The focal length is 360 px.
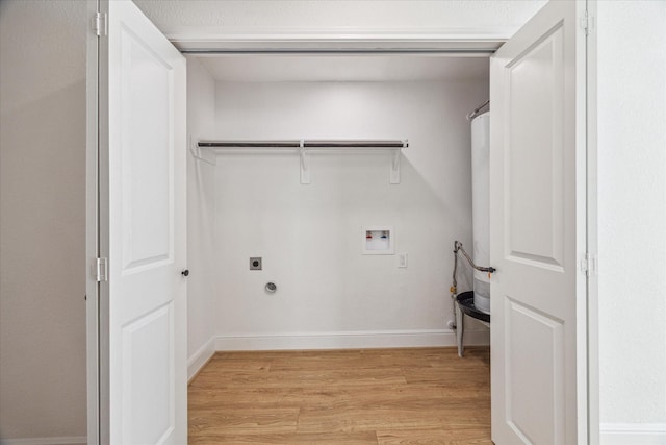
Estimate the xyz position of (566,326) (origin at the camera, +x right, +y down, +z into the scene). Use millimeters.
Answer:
(838, 373, 1306)

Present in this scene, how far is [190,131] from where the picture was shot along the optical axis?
2.63 m

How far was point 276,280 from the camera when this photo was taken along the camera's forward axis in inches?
125

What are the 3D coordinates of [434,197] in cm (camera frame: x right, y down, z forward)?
(89, -22, 318)

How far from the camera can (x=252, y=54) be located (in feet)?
5.98

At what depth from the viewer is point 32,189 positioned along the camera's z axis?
5.76 feet

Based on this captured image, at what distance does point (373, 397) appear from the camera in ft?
7.61

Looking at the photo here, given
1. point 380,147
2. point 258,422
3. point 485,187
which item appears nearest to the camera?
point 258,422

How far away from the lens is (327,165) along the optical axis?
10.3 feet

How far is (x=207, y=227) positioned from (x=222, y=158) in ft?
2.00

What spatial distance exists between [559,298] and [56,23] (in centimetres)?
250

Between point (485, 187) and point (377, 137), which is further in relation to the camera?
point (377, 137)

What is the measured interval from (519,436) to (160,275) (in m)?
1.71

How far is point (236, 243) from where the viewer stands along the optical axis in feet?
10.3

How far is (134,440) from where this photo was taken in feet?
4.41

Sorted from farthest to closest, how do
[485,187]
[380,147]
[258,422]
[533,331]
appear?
1. [380,147]
2. [485,187]
3. [258,422]
4. [533,331]

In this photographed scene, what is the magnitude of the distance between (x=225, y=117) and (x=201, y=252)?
1190 mm

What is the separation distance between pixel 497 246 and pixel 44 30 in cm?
240

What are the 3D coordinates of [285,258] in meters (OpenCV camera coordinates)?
(-0.41, 0.32, 3.17)

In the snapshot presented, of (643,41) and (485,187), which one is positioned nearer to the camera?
(643,41)

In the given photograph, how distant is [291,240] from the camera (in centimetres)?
317

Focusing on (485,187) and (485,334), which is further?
(485,334)

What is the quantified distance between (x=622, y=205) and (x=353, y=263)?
1933 millimetres
